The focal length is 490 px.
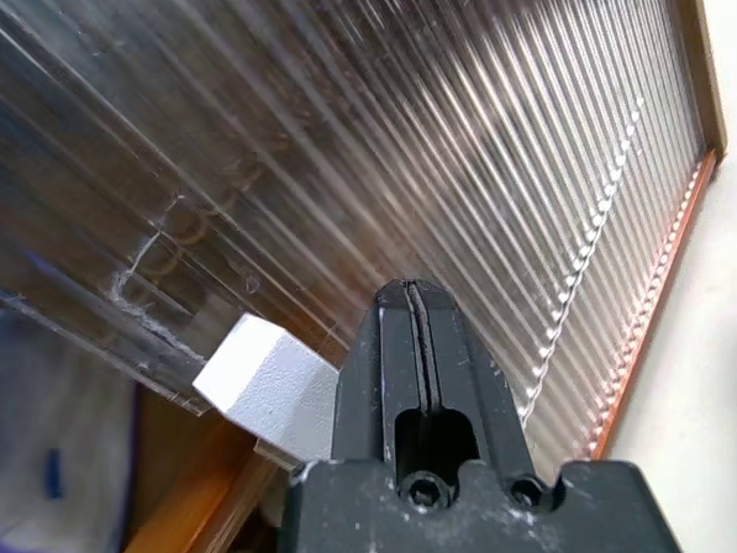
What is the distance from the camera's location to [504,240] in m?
0.156

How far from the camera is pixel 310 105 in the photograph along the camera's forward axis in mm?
111

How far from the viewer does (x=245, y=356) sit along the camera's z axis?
0.091m

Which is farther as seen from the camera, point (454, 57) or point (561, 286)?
point (561, 286)

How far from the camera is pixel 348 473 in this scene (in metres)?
0.061

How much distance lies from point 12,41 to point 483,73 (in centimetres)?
11.4

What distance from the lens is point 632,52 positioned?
19.9 cm

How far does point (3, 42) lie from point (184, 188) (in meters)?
0.035

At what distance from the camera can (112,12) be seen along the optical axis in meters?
0.084

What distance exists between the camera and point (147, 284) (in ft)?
0.308

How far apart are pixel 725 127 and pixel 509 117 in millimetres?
198

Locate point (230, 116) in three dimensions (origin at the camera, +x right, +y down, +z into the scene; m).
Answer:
(-0.029, -0.033, 0.100)

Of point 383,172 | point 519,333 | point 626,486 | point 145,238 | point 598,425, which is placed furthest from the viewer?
point 598,425

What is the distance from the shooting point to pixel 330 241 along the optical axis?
0.383ft

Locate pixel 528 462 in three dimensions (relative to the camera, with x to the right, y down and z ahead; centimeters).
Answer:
(2.3, 2.7, 6.9)

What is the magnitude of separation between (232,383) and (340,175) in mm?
56

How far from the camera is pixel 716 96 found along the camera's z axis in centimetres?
23.4

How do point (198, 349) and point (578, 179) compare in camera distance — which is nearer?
point (198, 349)

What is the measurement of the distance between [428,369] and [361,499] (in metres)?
0.025

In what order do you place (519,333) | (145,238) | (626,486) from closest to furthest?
(626,486), (145,238), (519,333)

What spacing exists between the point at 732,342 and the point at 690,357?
0.018 metres

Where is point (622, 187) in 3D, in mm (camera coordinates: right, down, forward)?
(110, -39, 207)

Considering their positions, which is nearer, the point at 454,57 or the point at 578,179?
the point at 454,57
